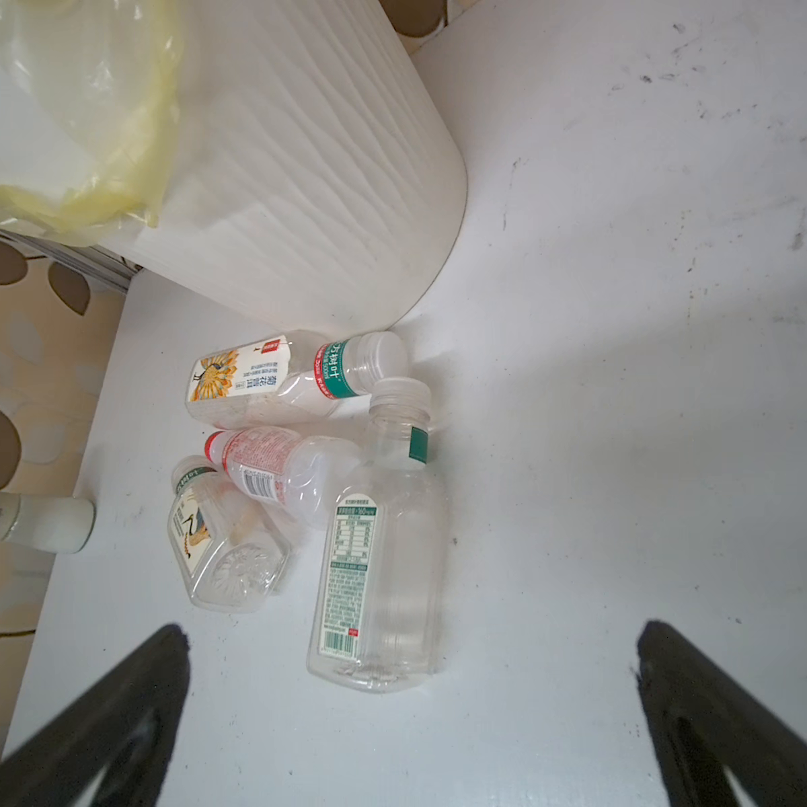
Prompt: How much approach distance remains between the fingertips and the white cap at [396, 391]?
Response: 19.5 centimeters from the fingertips.

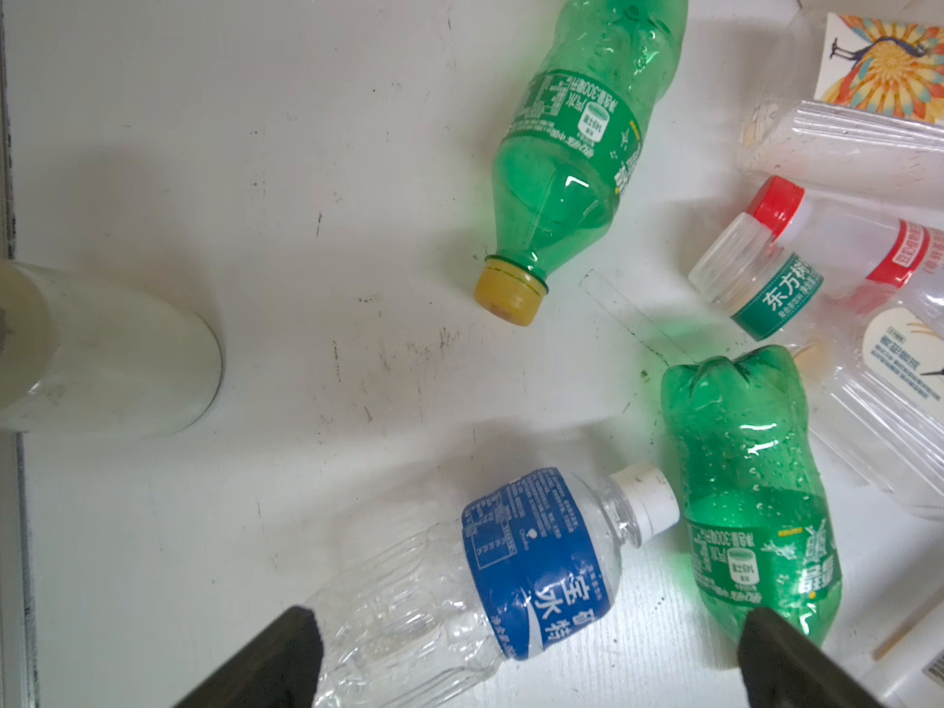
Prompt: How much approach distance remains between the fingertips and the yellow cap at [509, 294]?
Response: 12.4 centimeters from the fingertips.

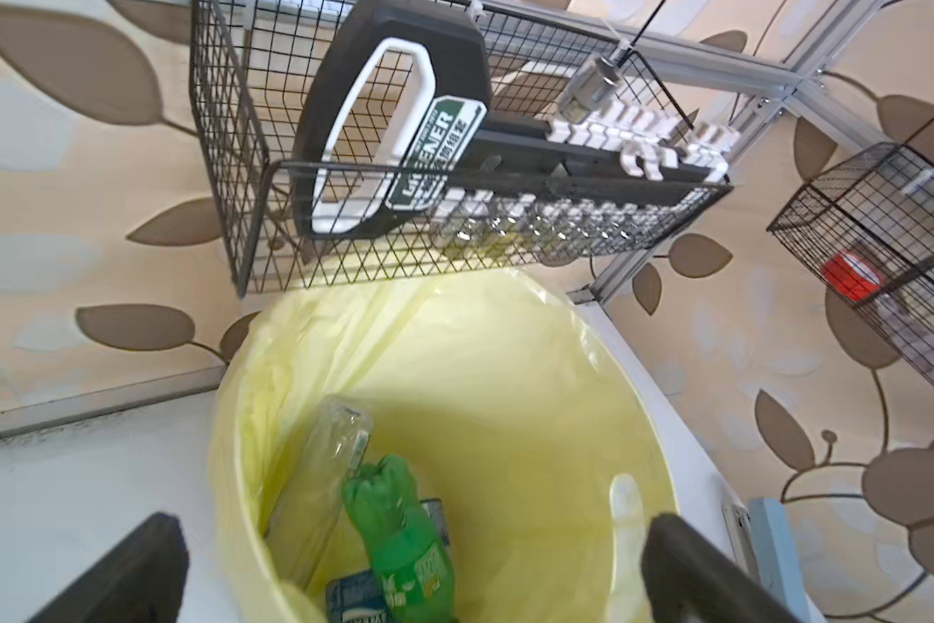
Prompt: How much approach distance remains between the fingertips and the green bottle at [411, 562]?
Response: 18.0 centimeters from the fingertips.

